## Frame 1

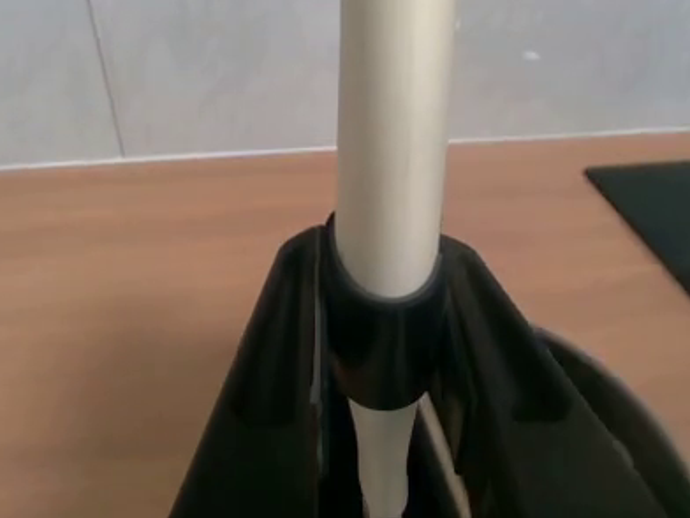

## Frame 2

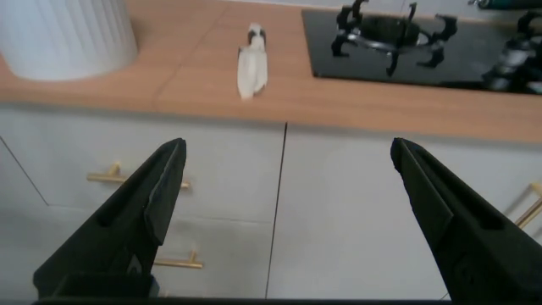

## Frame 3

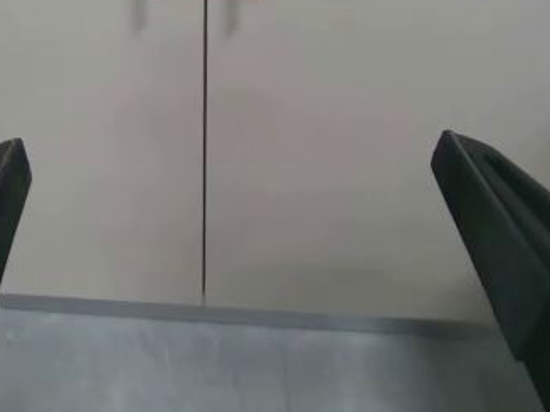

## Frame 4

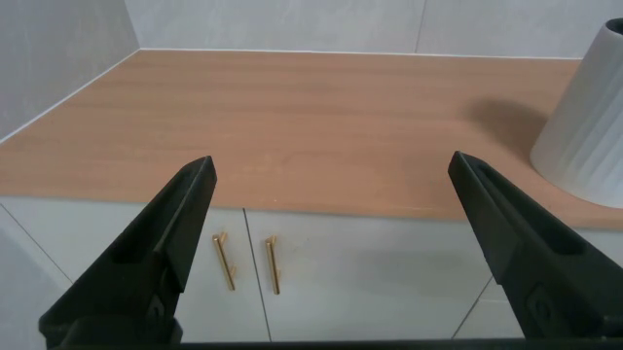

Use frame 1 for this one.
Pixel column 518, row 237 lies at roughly 23.3 inches from the camera.
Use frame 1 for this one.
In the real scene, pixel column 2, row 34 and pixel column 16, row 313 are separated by 11.4 inches, point to point.
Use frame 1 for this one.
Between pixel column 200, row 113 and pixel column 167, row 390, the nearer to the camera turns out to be pixel column 167, row 390.
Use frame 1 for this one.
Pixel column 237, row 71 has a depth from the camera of 24.5 inches.
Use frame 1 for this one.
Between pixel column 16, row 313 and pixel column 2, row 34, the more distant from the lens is pixel column 2, row 34.
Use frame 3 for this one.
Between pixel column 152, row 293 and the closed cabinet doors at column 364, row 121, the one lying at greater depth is pixel column 152, row 293.
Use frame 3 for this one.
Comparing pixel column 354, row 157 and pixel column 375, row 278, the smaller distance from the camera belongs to pixel column 354, row 157.
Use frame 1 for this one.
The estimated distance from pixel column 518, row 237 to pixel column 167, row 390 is 14.8 inches.
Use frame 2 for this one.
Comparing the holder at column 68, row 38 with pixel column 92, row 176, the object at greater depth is pixel column 92, row 176.
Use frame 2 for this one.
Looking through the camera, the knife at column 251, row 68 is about 14.4 inches away.
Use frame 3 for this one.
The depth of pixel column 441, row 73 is 21.2 inches.
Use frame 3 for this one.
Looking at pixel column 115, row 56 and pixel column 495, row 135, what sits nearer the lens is pixel column 115, row 56.
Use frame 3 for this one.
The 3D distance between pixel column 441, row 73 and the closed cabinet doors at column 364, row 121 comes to 3.4 inches.
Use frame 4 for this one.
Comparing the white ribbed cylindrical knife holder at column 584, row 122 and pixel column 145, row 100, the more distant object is pixel column 145, row 100.
